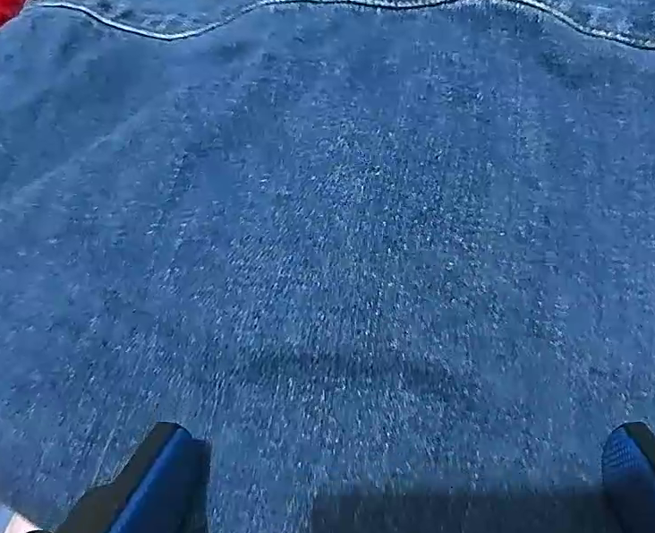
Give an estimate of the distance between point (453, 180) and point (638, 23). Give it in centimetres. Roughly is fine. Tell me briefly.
Looks like 8 cm.
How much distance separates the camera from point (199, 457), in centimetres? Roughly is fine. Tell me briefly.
Point (199, 457) sits about 11 cm away.
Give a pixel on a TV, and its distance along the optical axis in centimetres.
No TV in view, so I can't say.
